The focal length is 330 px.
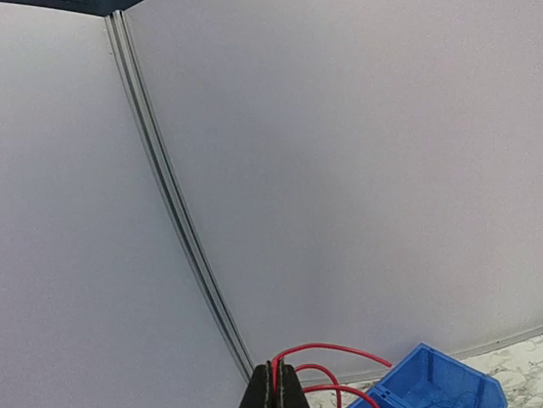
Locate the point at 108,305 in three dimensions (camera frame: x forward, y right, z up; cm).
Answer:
(42.2, -23.5, -14.6)

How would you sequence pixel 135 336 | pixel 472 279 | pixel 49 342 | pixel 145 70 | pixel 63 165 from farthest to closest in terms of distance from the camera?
pixel 472 279 > pixel 145 70 > pixel 135 336 > pixel 63 165 > pixel 49 342

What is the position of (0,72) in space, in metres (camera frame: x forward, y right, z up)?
(0.299, -0.346, 0.168)

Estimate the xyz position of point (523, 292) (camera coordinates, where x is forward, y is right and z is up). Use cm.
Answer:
(59.9, 59.3, -20.5)

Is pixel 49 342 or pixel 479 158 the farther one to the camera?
pixel 479 158

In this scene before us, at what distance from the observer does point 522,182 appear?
524mm

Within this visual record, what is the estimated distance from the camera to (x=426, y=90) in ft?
1.651

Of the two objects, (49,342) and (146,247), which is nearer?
(49,342)

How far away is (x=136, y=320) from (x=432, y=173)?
1.857 feet

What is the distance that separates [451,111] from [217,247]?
52.4 centimetres

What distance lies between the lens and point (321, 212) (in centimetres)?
61.1

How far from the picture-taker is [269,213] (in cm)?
62.7

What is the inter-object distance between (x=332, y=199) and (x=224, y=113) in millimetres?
250

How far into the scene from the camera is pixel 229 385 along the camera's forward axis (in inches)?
27.42

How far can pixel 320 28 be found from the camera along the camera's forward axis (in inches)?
19.51

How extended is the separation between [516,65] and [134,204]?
2.418ft

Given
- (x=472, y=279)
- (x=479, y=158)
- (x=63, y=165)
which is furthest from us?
(x=472, y=279)

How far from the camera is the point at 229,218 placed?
64.4 cm

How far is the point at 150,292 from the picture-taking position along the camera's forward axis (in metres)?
0.526

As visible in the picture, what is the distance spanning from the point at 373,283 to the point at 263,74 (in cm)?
45.8

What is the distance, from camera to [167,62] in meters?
0.554

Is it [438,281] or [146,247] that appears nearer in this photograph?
[146,247]

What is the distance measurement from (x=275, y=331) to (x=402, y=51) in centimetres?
63.8
